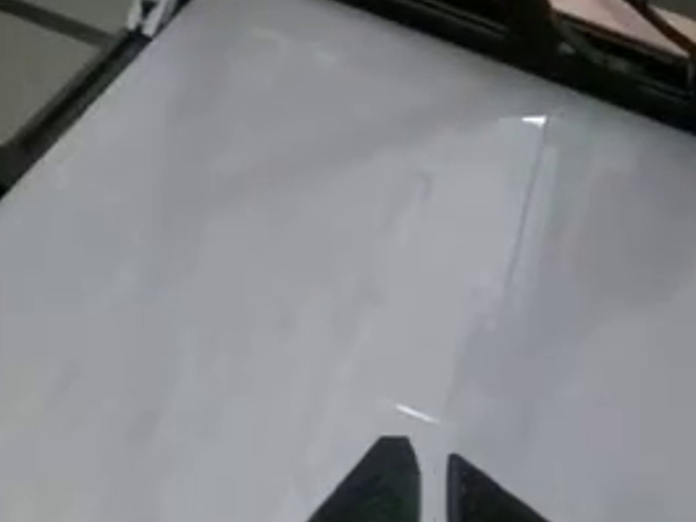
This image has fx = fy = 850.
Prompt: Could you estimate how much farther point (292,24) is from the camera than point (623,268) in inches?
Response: ~3.8 inches.

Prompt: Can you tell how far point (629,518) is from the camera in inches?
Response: ~13.2 inches.

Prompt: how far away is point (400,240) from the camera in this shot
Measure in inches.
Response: ~16.6 inches.

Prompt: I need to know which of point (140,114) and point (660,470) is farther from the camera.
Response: Point (140,114).

